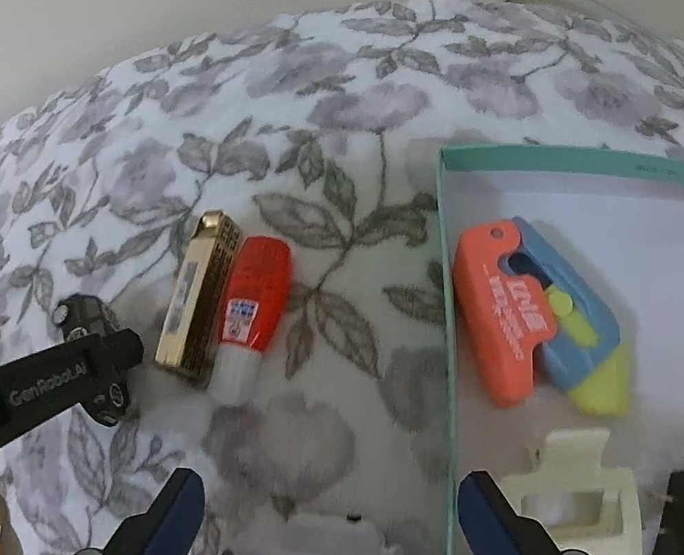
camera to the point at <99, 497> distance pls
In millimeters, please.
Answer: 164
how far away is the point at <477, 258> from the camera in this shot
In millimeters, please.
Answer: 157
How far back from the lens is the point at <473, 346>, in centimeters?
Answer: 15.9
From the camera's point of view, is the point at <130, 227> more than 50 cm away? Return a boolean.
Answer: False
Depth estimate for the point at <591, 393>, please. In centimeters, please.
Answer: 13.0
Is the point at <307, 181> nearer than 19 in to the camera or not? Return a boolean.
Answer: True
